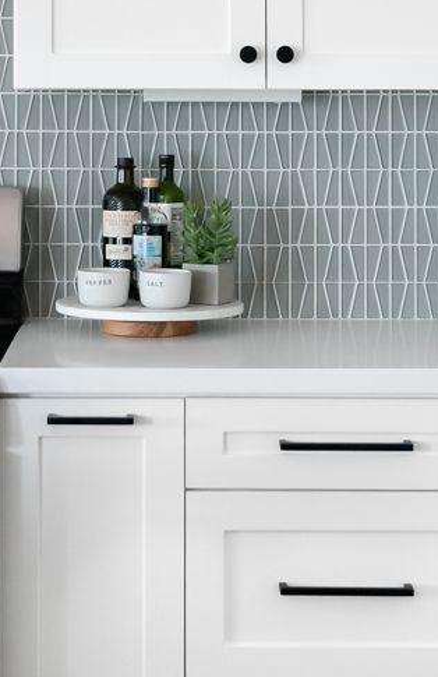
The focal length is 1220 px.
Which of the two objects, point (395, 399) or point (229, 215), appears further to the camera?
point (229, 215)

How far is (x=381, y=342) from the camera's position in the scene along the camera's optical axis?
2.31 metres

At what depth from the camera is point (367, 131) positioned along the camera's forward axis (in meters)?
2.57

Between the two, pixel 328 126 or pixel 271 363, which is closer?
pixel 271 363

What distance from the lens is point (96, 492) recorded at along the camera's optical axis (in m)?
2.06

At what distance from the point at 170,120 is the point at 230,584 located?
99 cm

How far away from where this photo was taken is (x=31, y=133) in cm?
256

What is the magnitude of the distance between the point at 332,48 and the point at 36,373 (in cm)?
81

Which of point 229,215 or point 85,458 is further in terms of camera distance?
point 229,215

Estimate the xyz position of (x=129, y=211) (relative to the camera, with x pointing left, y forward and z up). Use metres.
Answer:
(0.18, 2.40, 0.25)

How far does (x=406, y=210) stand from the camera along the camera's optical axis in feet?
8.49

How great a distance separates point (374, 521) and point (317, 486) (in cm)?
11

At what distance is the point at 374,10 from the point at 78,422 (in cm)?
93

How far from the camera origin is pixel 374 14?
7.30 ft

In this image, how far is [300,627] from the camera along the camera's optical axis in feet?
6.86

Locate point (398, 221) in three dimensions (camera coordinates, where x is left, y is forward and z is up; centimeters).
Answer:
(-38, 259, 25)

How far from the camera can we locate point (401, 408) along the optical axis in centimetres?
205

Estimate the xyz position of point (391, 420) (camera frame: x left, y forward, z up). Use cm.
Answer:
(-29, 206, -13)

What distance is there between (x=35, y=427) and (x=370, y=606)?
0.63 m

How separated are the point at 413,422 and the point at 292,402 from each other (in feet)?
0.67

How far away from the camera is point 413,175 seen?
8.46ft
